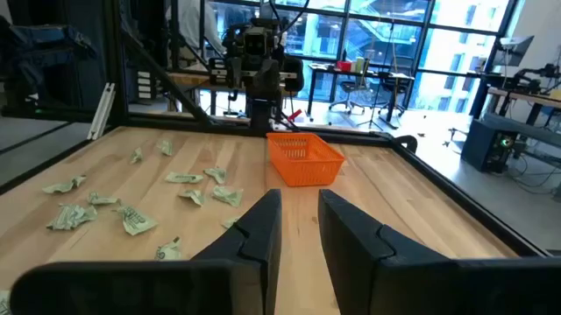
### The distance from the gripper fingertips to the orange bin at [307, 161] is what?
0.378 metres.

